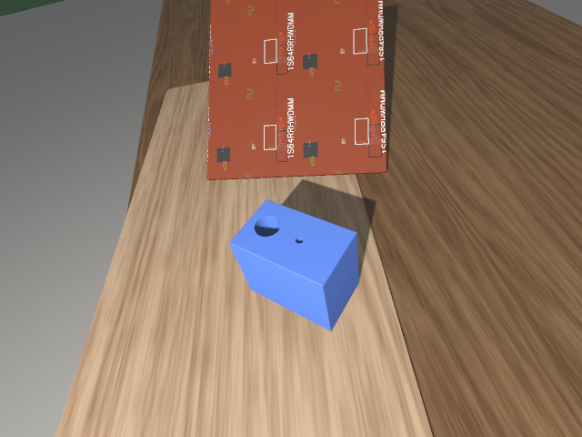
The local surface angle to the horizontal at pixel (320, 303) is 90°.
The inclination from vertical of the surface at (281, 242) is 90°.
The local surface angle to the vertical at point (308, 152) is 54°.
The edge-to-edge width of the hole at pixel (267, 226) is 18mm.
